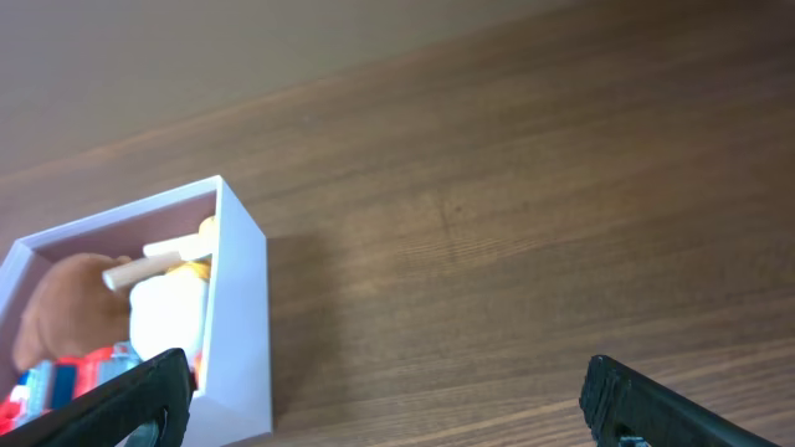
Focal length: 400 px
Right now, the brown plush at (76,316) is 12.6 in from the gripper tips.
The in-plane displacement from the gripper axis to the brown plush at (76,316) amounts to 9.5 in left and 4.7 in down.
